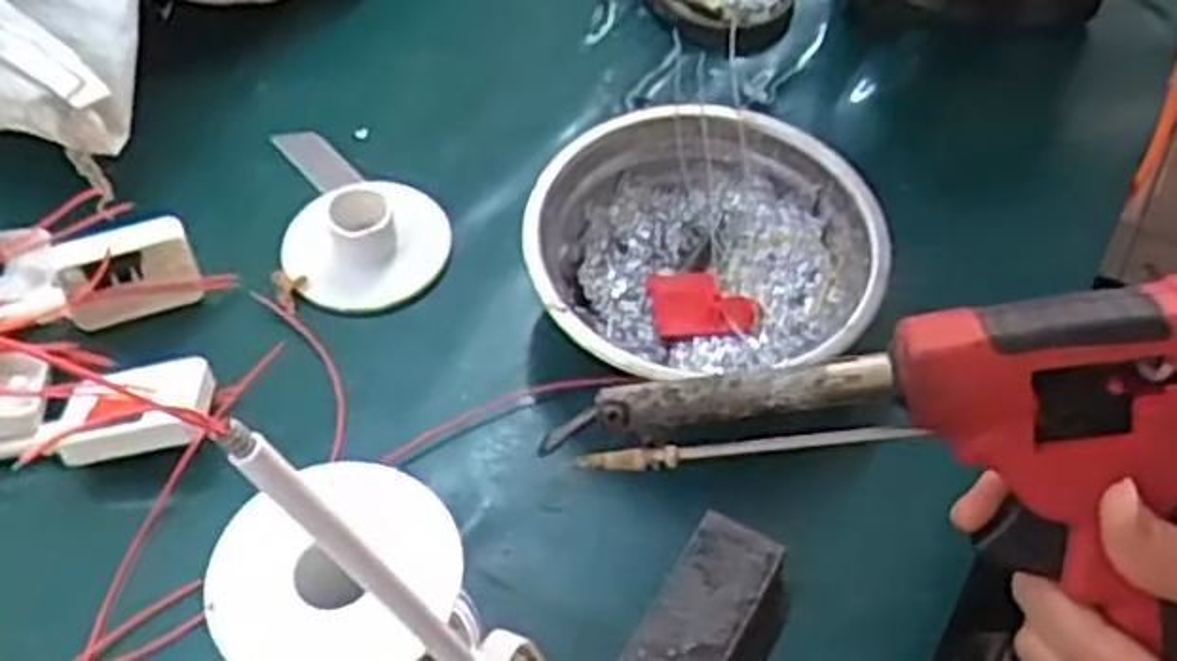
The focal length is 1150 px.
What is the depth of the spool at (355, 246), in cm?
45.0
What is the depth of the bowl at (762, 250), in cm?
42.1
